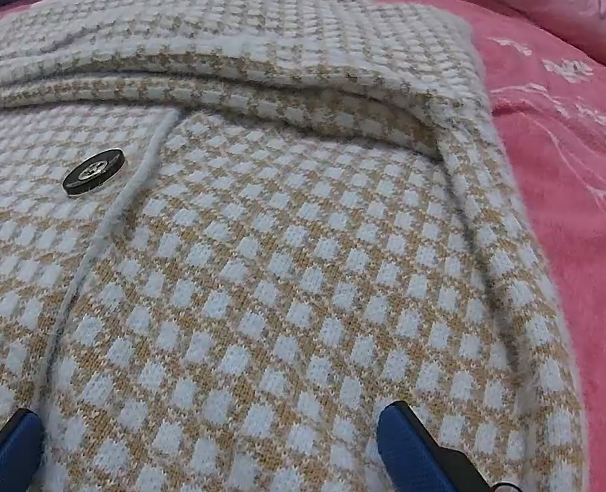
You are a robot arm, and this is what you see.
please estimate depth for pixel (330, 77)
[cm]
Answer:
18.8cm
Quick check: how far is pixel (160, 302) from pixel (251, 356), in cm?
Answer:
3.5cm
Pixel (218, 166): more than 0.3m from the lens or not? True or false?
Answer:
False
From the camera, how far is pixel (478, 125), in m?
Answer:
0.178m
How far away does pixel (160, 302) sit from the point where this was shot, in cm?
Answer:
12.5cm
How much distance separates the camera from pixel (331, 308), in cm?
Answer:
13.2cm
